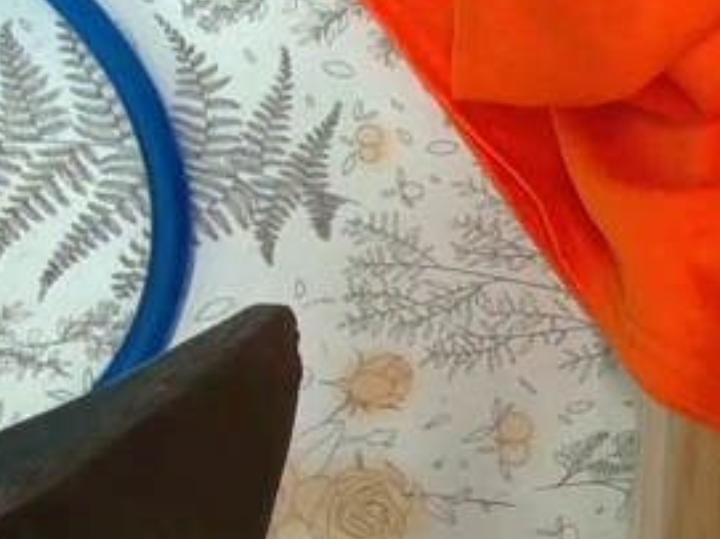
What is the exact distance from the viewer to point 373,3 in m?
0.405

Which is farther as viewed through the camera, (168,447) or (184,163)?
(184,163)

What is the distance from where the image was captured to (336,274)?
38.1 cm

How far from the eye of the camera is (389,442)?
1.197 feet

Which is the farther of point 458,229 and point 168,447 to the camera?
point 458,229

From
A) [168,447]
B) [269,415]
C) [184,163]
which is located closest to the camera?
[168,447]

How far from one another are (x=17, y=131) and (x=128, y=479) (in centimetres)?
30.6

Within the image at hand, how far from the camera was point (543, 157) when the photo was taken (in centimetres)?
38.2

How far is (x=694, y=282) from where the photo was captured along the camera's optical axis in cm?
32.1

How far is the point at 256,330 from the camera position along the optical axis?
13.9 centimetres

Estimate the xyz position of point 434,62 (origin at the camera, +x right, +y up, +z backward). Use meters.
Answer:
(0.026, 0.072, -0.399)

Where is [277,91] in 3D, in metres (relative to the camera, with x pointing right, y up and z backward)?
(-0.026, 0.060, -0.401)

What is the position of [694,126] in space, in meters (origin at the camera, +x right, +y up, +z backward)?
(0.100, 0.043, -0.333)

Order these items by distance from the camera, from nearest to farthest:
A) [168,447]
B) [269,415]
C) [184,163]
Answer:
[168,447]
[269,415]
[184,163]

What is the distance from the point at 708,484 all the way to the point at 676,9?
0.130 metres

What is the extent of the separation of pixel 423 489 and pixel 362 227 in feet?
0.286

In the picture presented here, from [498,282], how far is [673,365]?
7.8 cm

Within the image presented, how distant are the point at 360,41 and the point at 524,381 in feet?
0.432

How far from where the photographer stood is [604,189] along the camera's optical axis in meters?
0.346

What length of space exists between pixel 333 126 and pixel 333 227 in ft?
0.118

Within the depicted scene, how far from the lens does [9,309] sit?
378 mm

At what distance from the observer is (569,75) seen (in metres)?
0.321
